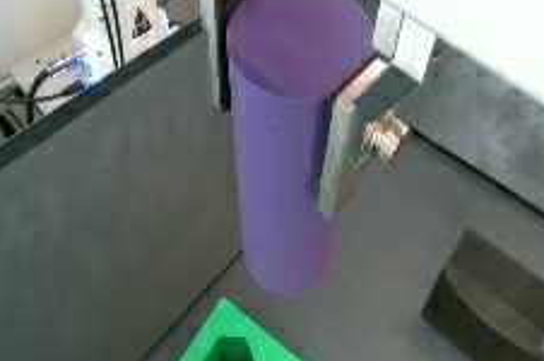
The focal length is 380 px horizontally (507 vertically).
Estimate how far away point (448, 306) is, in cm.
41.6
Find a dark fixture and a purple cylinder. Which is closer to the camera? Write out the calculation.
Dark fixture: at (499, 309), depth ≈ 45.1 cm
Purple cylinder: at (282, 145), depth ≈ 12.8 cm
Compare the depths: 12.8 < 45.1
Closer to the camera: purple cylinder
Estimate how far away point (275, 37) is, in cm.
13.2
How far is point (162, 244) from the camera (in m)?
0.444
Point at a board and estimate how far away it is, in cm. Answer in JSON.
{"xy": [217, 326], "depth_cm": 39.9}
